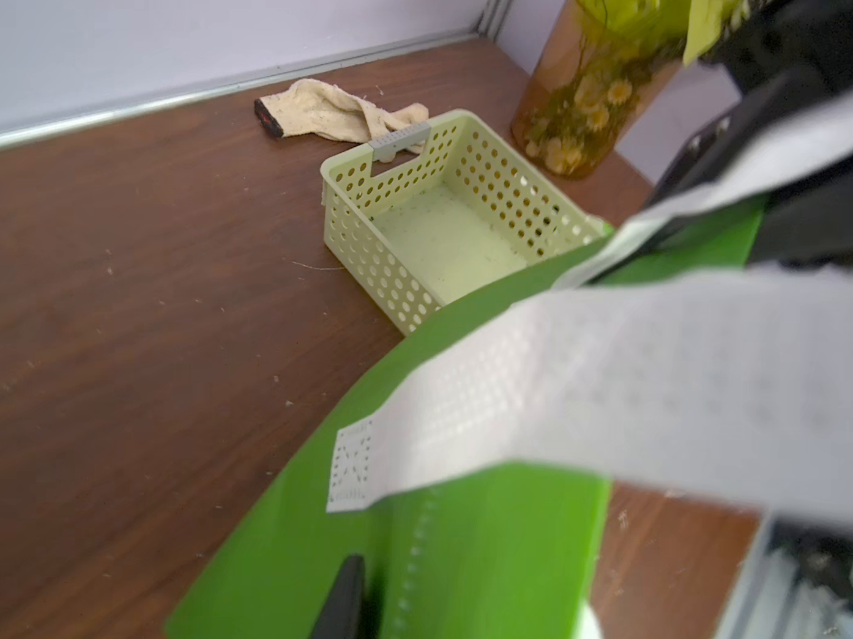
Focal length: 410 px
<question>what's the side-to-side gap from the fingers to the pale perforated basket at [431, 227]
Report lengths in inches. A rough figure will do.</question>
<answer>2 inches right.</answer>
